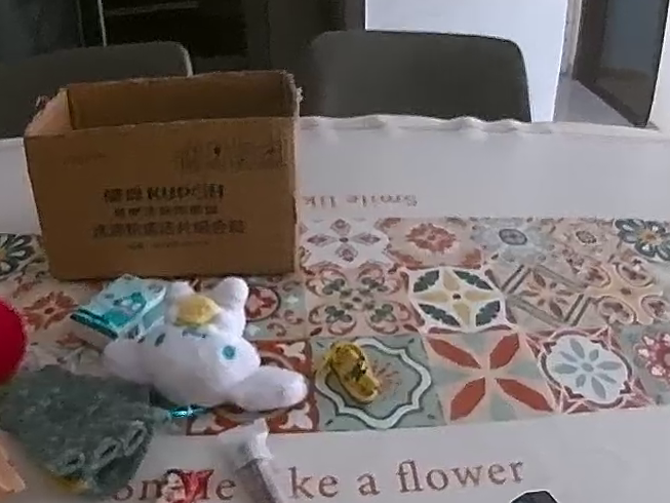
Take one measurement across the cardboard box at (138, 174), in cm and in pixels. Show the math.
Physical span ≈ 22.6 cm
Edge pixels: (29, 177), (295, 172)
Span in pixels = √((295 − 29)² + (177 − 172)²) = 266 px
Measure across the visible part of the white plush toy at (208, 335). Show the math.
Physical span ≈ 8.6 cm
Edge pixels: (202, 405), (213, 287)
Span in pixels = √((213 − 202)² + (405 − 287)²) = 119 px
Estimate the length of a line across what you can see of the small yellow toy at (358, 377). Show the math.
Physical span ≈ 5.2 cm
Edge pixels: (331, 345), (375, 397)
Span in pixels = √((375 − 331)² + (397 − 345)²) = 68 px
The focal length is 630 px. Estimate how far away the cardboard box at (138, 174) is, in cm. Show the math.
Depth = focal length × physical span ÷ span in pixels = 630 × 22.6 ÷ 266 = 53.5 cm
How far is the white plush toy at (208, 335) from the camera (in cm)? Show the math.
Depth = focal length × physical span ÷ span in pixels = 630 × 8.6 ÷ 119 = 45.5 cm
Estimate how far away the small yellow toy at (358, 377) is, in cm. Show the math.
Depth = focal length × physical span ÷ span in pixels = 630 × 5.2 ÷ 68 = 48.2 cm
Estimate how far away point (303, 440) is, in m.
0.43
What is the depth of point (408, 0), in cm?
149.2
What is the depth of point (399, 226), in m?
0.64
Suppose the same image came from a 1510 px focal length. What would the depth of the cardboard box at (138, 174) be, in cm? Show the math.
Depth = focal length × physical span ÷ span in pixels = 1510 × 22.6 ÷ 266 = 128.3 cm
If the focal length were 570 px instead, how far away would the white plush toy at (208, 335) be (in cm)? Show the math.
Depth = focal length × physical span ÷ span in pixels = 570 × 8.6 ÷ 119 = 41.2 cm
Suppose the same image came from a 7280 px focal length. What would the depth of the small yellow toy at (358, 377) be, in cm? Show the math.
Depth = focal length × physical span ÷ span in pixels = 7280 × 5.2 ÷ 68 = 556.7 cm
